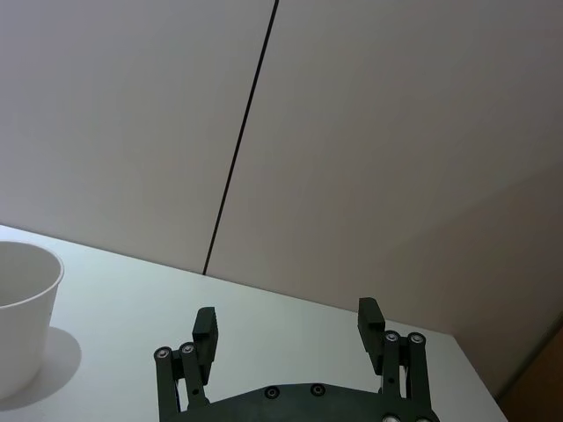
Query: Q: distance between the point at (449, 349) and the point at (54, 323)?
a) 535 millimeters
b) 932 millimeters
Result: a)
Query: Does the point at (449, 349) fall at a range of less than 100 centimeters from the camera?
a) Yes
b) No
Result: a)
